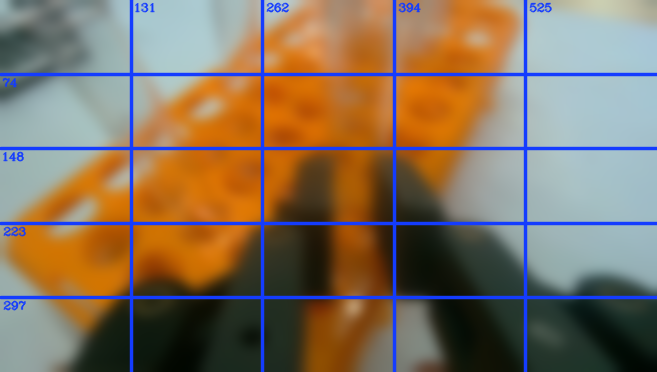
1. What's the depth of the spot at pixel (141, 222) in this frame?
11.5 centimeters.
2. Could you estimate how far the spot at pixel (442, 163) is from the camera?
12.7 centimeters.
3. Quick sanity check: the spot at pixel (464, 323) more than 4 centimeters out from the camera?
Yep.
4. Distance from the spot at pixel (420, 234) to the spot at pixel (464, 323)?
2.0 centimeters.
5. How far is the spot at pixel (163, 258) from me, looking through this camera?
10.9 centimeters.
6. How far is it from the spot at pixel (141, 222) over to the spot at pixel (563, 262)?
17.3 centimeters.
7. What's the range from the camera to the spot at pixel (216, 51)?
27.7 centimeters.
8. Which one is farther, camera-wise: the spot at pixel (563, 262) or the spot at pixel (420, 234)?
The spot at pixel (563, 262).
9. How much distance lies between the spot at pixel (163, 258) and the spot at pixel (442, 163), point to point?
10.3 centimeters.
